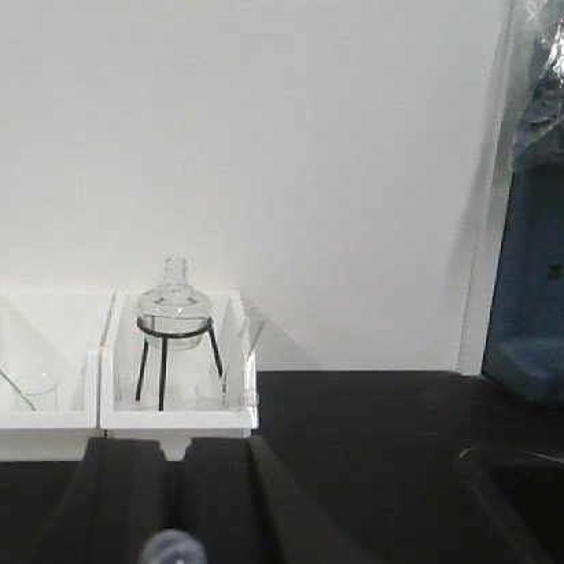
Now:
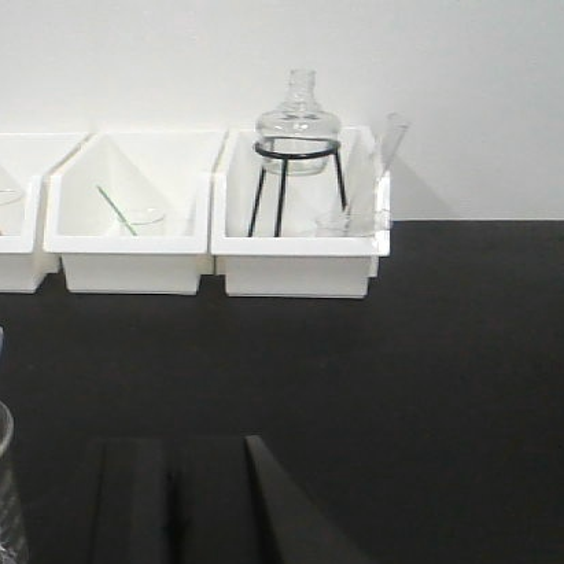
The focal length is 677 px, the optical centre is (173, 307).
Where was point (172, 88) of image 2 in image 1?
[64, 257]
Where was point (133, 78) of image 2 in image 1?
[27, 248]
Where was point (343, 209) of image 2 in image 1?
[220, 377]
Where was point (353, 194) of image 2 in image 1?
[228, 362]
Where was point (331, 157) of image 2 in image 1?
[206, 333]
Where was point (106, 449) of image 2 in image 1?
on the gripper
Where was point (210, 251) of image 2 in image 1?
[100, 426]
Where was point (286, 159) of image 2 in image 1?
[165, 338]
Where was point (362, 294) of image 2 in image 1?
hidden
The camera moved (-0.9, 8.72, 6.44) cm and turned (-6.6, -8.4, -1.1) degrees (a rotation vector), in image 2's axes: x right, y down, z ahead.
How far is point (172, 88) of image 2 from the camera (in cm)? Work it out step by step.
In image 1: (64, 257)
Lens distortion: small
Corrected for the turn = (64, 257) rotated by (6.6, 8.4, 1.1) degrees = (165, 177)
Shift in y = 177 - 88 = 89 px
Pixels from centre = 177 - 307 = -130 px
Depth = (focal length · move down - pixels from centre · move ahead) / shift = (677 · 8.72 - (-130) · 6.44) / 89 = (5903.44 - (-837.2)) / 89 = 6740.64 / 89 = 75.7 cm
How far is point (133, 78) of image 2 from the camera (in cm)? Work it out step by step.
In image 1: (27, 248)
Lens distortion: small
Corrected for the turn = (27, 248) rotated by (6.6, 8.4, 1.1) degrees = (129, 168)
Shift in y = 168 - 78 = 90 px
Pixels from centre = 168 - 307 = -139 px
Depth = (focal length · move down - pixels from centre · move ahead) / shift = (677 · 8.72 - (-139) · 6.44) / 90 = (5903.44 - (-895.16)) / 90 = 6798.6 / 90 = 75.5 cm
